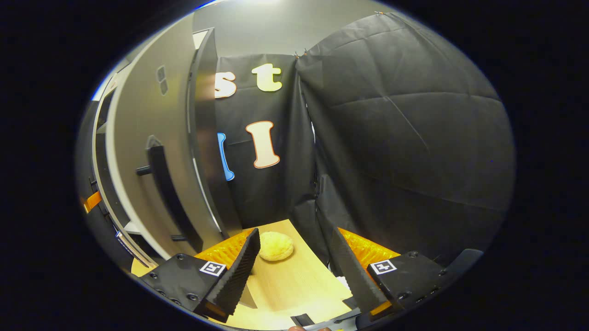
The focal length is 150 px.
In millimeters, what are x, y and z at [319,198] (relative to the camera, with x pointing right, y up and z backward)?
(160, -231, -982)

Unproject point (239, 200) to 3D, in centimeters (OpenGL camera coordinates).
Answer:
(-35.0, -22.2, -84.8)

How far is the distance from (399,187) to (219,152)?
2.404ft

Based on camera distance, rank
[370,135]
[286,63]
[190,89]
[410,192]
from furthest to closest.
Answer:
1. [286,63]
2. [370,135]
3. [410,192]
4. [190,89]

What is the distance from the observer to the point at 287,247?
0.558 metres

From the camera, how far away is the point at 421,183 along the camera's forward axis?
1.190 ft

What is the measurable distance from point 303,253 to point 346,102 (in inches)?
32.06

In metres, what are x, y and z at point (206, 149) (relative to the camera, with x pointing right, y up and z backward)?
(-0.247, 0.061, -0.351)

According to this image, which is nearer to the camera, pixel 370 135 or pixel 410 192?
pixel 410 192

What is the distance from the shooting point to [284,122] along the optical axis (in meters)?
0.927

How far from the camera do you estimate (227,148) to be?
2.533ft

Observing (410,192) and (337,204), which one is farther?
(337,204)

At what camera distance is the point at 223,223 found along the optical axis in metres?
0.340

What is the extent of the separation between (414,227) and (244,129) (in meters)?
1.034

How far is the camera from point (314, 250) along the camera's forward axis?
1.029 m

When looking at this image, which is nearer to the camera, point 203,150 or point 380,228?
point 203,150

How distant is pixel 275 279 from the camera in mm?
435

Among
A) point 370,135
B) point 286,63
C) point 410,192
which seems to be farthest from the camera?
point 286,63

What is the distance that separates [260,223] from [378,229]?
0.743 metres

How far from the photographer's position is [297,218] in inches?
41.04

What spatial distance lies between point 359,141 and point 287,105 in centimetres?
58.0

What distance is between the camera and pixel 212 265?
0.062m

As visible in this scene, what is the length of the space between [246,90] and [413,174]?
999 millimetres
